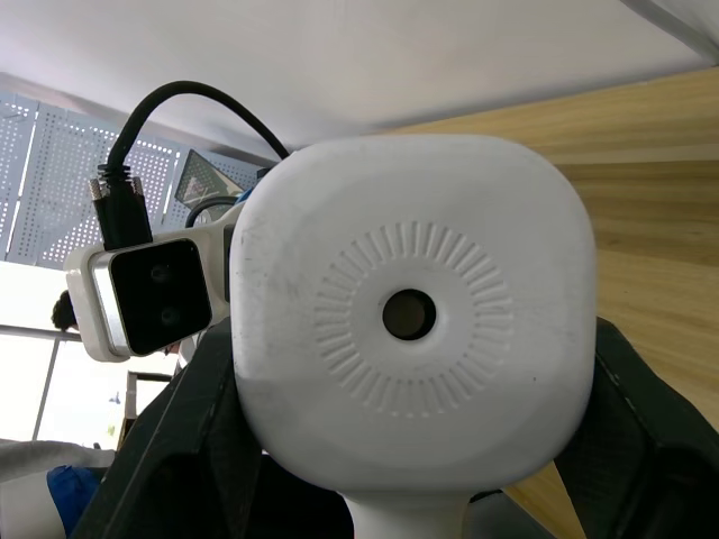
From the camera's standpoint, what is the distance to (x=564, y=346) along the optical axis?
68 mm

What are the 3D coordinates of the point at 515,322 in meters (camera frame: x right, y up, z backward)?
(0.024, -0.008, -0.069)

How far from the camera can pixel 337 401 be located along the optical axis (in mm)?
70

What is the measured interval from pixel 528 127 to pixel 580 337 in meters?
0.354

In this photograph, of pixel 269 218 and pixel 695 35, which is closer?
pixel 269 218

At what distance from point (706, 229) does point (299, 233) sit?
0.897ft

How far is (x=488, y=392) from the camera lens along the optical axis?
0.228ft

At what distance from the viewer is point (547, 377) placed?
6.8 cm

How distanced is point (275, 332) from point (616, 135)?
0.325 metres

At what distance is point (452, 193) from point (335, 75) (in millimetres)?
511

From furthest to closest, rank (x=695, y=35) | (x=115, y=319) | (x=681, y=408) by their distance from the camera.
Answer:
(x=695, y=35)
(x=115, y=319)
(x=681, y=408)

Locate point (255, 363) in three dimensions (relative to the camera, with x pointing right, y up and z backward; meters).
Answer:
(-0.017, -0.015, -0.069)

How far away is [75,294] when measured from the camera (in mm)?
159

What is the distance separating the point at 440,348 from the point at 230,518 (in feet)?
0.138

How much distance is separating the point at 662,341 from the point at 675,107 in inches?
5.87

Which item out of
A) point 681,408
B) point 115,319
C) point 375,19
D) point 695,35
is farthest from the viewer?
point 375,19

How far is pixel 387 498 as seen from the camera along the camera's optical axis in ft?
0.243

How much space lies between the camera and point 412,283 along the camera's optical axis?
70mm

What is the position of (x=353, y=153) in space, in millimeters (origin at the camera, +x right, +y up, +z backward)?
(-1, 19, -71)

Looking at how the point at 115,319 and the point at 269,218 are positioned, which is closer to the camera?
the point at 269,218

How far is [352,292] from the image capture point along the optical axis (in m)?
0.070

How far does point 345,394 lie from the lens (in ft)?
0.230
